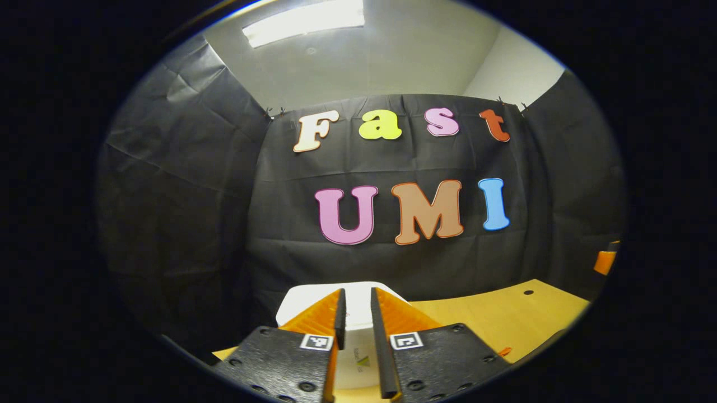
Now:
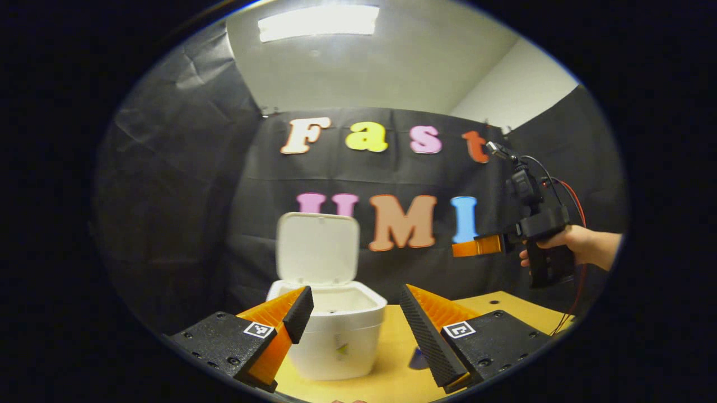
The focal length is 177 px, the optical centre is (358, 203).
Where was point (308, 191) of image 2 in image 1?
[325, 187]
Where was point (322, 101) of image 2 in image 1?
[328, 95]
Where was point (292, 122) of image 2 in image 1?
[301, 119]
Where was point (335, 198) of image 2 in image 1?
[354, 192]
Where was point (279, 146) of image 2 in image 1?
[290, 146]
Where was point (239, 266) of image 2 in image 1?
[263, 271]
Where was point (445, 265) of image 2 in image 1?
[476, 254]
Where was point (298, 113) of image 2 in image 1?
[305, 110]
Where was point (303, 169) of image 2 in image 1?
[317, 165]
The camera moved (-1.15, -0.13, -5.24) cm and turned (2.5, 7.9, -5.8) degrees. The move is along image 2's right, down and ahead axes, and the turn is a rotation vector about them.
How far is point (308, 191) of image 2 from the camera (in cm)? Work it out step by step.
Same point in image 1: (325, 187)
Lens distortion: small
With the camera's turn undone = (325, 187) rotated by (-2.5, -7.9, 5.8) degrees = (301, 190)
Disparity in x = 301 − 308 = -7 px, too small to triangulate
Depth ≈ 84.5 cm
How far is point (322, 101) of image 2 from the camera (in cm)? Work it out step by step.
Same point in image 1: (328, 95)
Lens distortion: too large to triangulate
Depth ≈ 191.8 cm
